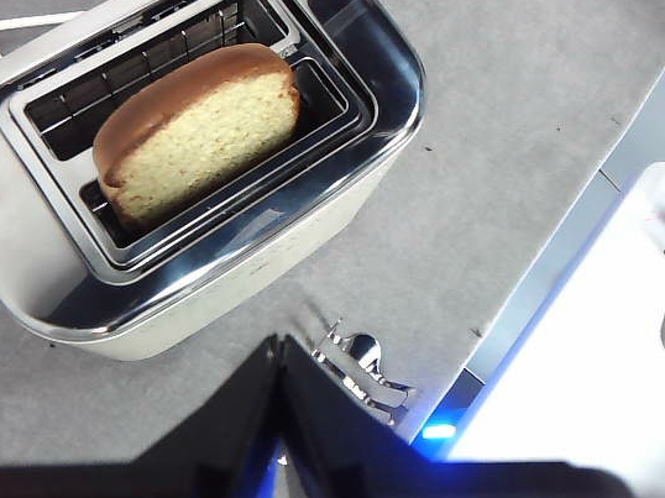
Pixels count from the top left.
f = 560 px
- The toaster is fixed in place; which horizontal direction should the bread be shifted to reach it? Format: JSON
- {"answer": "left"}
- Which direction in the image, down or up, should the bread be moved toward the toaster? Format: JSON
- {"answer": "down"}
